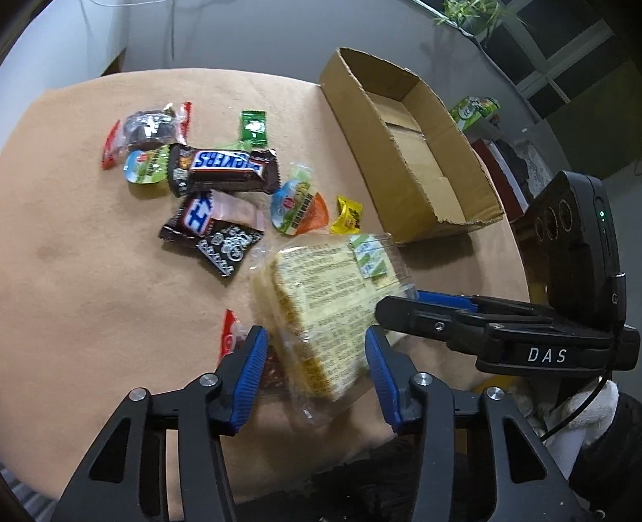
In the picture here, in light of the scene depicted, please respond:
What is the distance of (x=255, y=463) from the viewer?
0.127 m

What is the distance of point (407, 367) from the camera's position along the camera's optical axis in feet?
0.273

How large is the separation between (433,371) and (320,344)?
16.7cm

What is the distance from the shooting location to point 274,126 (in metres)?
0.223

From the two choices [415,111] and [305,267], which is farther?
[415,111]

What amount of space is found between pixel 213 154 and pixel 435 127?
0.320m

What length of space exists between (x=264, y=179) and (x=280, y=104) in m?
0.137

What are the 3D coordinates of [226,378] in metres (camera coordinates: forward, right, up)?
(0.076, -0.033, -0.041)

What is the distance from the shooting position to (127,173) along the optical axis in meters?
0.138

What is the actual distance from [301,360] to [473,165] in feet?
1.060

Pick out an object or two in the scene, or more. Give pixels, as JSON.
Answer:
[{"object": "clear-wrapped bread pack", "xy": [323, 306]}]

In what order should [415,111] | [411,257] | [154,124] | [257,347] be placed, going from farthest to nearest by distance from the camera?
[415,111], [411,257], [154,124], [257,347]

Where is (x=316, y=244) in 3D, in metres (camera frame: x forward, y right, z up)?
(0.138, -0.002, 0.009)

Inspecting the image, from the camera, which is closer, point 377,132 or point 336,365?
point 336,365

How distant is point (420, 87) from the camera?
304 mm

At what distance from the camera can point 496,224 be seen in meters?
0.360

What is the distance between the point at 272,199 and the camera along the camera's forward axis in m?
0.186

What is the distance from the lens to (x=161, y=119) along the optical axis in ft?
0.497
